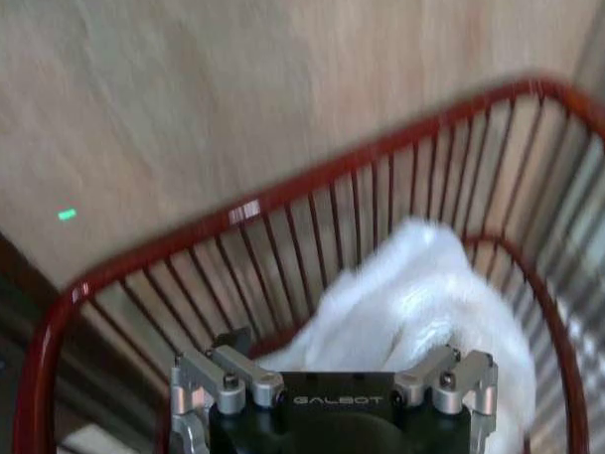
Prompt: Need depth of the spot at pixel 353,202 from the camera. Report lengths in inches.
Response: 13 in.

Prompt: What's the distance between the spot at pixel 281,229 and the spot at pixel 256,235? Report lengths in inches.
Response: 1 in.

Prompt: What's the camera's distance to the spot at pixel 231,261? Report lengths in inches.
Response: 13 in.

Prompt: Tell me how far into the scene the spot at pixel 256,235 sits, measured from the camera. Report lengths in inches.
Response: 12 in.

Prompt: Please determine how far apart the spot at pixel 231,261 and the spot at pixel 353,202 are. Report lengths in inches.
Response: 5 in.

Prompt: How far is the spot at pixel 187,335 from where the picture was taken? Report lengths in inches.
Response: 14 in.

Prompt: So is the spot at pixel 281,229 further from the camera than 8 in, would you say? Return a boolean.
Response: True

